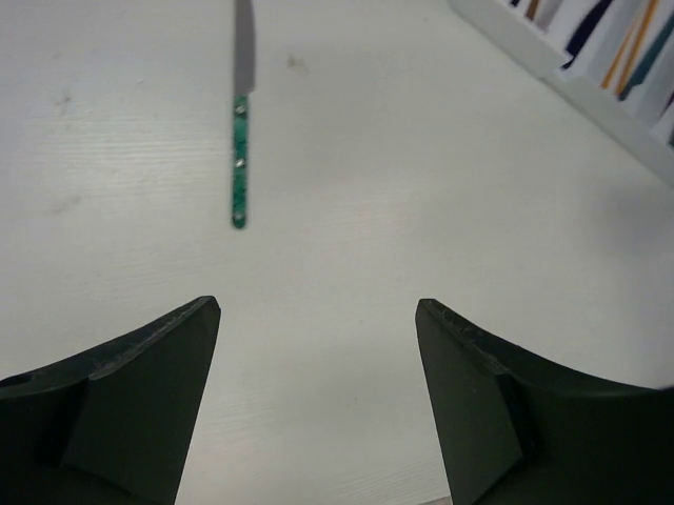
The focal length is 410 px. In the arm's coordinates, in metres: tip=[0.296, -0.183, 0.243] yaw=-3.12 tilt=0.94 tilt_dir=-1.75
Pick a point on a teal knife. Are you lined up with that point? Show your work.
Teal knife: pixel (244, 39)
Where the gripper would land if it went straight down: (260, 284)
Gap right in the image ≈ -0.017 m
Gap up in the image ≈ 0.215 m
Image right, in the arm's axes = (cos(yaw), sin(yaw)) = (cos(-3.12), sin(-3.12)) = (-1.000, -0.022)
Image up, in the arm's axes = (-sin(yaw), cos(yaw)) = (0.022, -1.000)
Move = gap right × image right + gap up × image up = -0.017 × (-1.000, -0.022) + 0.215 × (0.022, -1.000) = (0.022, -0.215) m
New position = tip + move = (0.296, -0.183) + (0.022, -0.215) = (0.318, -0.398) m
Length of the move = √(0.022² + (-0.215)²) = 0.216 m
Lined up (within 0.02 m)? 0.216 ≥ 0.02, so no
